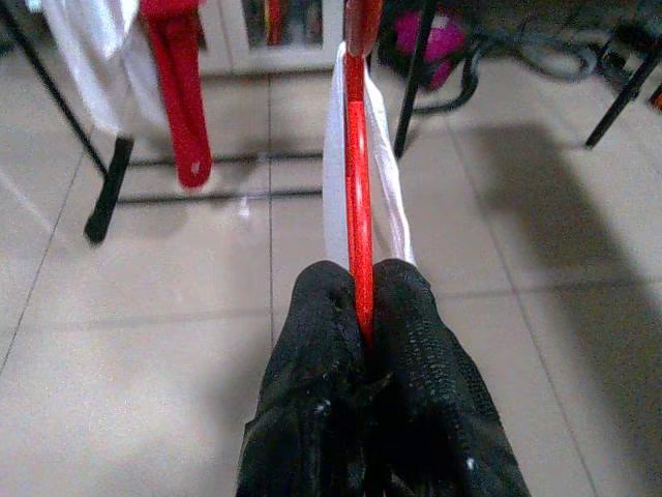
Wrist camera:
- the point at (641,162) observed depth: 112.3 cm.
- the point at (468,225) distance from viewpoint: 100.5 cm.
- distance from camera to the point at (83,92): 75.6 cm.
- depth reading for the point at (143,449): 73.9 cm.
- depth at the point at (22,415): 78.0 cm.
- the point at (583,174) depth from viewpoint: 109.7 cm.
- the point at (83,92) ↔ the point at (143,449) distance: 66.3 cm.
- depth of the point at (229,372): 81.6 cm.
